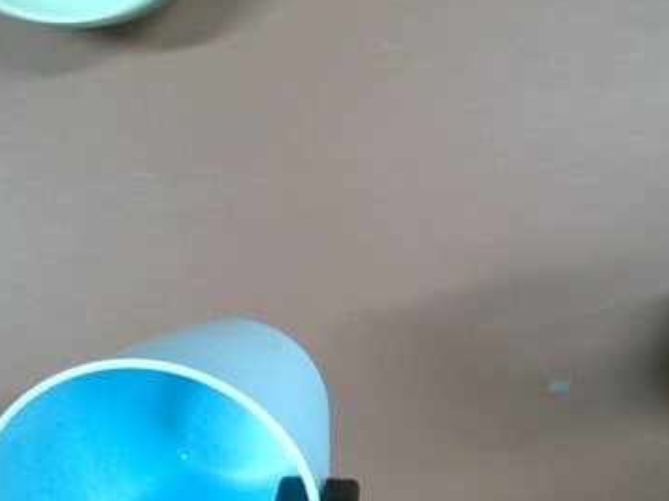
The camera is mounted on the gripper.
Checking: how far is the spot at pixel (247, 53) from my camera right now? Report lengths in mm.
382 millimetres.
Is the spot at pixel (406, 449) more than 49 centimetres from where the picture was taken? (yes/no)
No.
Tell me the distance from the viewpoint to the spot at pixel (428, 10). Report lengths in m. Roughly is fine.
0.38 metres.
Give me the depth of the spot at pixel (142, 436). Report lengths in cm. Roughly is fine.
21 centimetres.
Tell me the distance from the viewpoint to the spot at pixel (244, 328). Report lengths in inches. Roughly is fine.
10 inches.
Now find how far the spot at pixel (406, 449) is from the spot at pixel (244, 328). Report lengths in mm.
174 millimetres.
